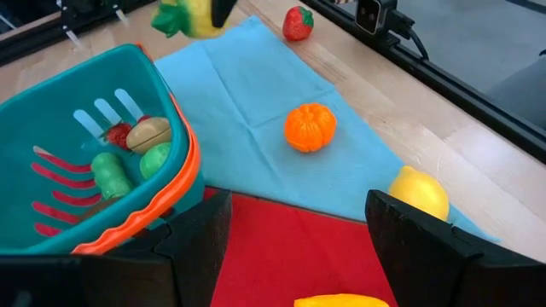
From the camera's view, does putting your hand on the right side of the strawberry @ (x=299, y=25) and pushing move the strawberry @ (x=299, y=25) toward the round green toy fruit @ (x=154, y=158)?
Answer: Yes.
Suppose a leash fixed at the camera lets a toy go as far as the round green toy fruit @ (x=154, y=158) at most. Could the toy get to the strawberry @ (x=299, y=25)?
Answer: No.
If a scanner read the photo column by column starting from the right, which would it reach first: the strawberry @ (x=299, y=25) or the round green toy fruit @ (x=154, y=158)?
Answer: The strawberry.
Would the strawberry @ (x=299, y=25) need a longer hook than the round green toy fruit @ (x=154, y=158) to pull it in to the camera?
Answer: Yes.
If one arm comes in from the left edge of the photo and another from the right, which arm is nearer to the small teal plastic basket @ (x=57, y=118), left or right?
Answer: Left.
